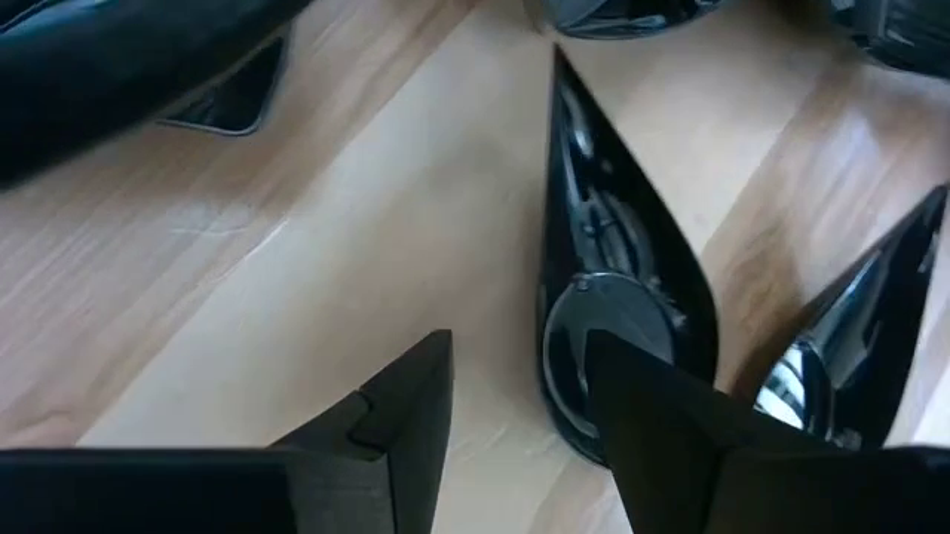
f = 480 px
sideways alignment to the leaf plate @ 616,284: right by 22 mm
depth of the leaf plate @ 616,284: 111 mm
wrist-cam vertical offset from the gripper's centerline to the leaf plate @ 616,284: up by 15 mm
